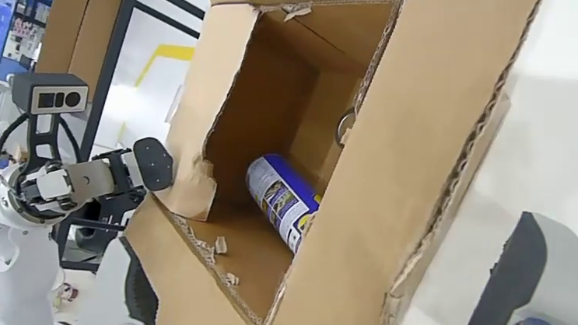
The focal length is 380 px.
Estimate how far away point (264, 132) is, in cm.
52.1
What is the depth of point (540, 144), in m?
0.305
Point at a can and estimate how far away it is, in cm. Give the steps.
Location: (280, 191)
Opposite edges: (265, 213), (305, 184)
Size in pixels = sqrt((305 - 265)^2 + (213 - 184)^2) = 49 px
Actual size: about 5.7 cm
Depth = focal length * actual size / size in pixels = 380 * 5.7 / 49 = 44.2 cm
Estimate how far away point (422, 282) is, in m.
0.366
